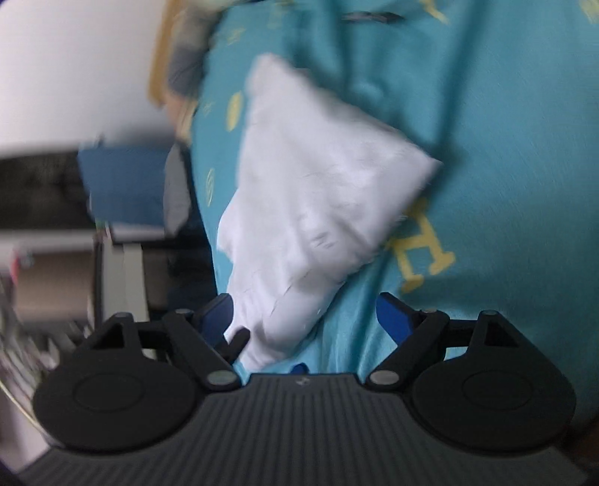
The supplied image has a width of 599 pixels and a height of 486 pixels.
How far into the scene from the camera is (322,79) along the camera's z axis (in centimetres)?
22.7

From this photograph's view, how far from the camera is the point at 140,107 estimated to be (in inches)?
42.20

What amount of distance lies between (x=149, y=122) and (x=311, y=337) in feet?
4.485

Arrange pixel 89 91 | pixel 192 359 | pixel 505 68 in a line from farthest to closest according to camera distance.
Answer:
pixel 89 91 > pixel 505 68 > pixel 192 359

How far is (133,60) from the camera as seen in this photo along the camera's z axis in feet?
2.837

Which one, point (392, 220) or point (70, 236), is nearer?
point (392, 220)

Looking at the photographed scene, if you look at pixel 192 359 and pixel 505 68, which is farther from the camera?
pixel 505 68

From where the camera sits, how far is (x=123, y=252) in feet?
2.804

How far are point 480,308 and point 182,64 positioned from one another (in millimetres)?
868

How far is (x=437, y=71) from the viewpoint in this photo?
0.148m

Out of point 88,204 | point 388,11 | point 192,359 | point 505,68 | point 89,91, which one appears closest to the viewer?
point 192,359

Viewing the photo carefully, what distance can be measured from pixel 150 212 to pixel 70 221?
0.817m

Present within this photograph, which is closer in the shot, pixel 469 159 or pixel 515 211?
pixel 515 211

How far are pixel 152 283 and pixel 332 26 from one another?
160.2 centimetres

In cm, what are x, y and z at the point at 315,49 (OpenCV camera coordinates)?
(1.2, -18.7, 24.0)

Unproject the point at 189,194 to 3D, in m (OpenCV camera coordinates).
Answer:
(-0.439, -0.145, 0.998)

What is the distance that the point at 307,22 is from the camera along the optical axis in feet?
0.852

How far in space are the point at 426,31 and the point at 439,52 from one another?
30mm

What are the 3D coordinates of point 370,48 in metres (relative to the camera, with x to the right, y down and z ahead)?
(0.056, -0.156, 0.194)

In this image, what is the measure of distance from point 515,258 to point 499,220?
0.87 inches

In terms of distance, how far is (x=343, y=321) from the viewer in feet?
0.651

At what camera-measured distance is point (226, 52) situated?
501 mm

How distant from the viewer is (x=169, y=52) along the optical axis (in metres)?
0.661
